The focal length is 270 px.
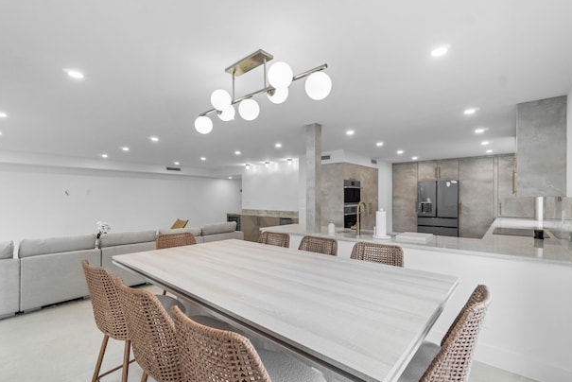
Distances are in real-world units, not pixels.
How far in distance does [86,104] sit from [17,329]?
2.54 meters

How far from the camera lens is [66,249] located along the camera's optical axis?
11.3 ft

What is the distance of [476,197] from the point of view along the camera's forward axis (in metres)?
6.59

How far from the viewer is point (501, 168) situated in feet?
20.8

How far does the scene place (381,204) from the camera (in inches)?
292

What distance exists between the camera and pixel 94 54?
1970 mm

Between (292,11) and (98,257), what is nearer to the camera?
(292,11)

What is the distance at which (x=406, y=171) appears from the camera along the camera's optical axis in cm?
780

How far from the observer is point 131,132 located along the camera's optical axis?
4390mm

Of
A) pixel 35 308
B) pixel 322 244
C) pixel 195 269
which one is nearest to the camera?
pixel 195 269

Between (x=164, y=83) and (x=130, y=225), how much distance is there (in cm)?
738

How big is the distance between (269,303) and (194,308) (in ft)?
4.86

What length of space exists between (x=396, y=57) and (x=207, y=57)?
1.41 m

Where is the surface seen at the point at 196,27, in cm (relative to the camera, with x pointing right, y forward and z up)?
(-56, 165, 101)

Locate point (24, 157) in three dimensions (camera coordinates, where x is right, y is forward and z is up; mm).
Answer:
(-6183, 6209, 792)

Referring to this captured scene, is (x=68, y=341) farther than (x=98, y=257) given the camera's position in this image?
No

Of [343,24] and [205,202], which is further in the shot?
[205,202]

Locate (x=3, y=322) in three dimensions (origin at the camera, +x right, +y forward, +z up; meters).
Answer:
(-3.16, 2.93, -1.47)

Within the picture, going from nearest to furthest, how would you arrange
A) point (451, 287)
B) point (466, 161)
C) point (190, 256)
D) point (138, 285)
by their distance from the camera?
point (451, 287) → point (190, 256) → point (138, 285) → point (466, 161)

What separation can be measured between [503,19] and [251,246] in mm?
2413

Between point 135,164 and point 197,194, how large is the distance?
2.69m

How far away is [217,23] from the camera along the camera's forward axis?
160 centimetres

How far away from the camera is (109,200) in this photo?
316 inches
